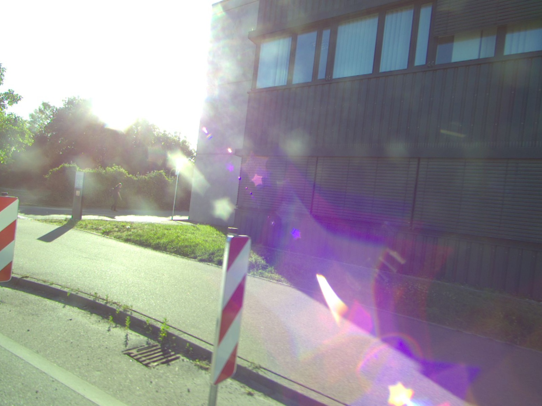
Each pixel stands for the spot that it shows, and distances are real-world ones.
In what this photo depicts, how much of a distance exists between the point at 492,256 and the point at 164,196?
2546cm

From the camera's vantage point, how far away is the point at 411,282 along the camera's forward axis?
22.3 feet

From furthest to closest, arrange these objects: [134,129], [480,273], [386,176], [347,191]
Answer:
[134,129]
[347,191]
[386,176]
[480,273]

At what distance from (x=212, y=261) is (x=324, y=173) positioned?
11.7 feet

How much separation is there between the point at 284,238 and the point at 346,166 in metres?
2.53

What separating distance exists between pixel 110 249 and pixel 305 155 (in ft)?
18.0

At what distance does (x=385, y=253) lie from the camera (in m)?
7.88

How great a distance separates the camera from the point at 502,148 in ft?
22.2

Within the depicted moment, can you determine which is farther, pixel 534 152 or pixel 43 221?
pixel 43 221

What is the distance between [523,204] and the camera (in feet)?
21.1

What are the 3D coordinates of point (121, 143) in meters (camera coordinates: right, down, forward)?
(-24.09, -9.25, 53.35)

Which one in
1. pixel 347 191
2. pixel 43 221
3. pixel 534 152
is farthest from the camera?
pixel 43 221

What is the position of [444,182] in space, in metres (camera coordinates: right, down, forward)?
(3.68, -0.42, 7.23)

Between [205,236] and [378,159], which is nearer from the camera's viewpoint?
[378,159]

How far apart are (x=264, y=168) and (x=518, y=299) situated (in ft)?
21.5

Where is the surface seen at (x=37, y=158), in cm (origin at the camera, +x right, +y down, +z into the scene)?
(-4765, -877, 6713)

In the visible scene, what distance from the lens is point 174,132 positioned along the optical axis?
167ft

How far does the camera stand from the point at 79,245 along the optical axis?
818cm

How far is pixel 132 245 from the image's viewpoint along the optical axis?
904 centimetres

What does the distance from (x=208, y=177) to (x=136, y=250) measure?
945 cm

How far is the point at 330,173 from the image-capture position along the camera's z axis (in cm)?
870

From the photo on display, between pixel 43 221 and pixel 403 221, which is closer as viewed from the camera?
pixel 403 221

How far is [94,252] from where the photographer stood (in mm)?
7495
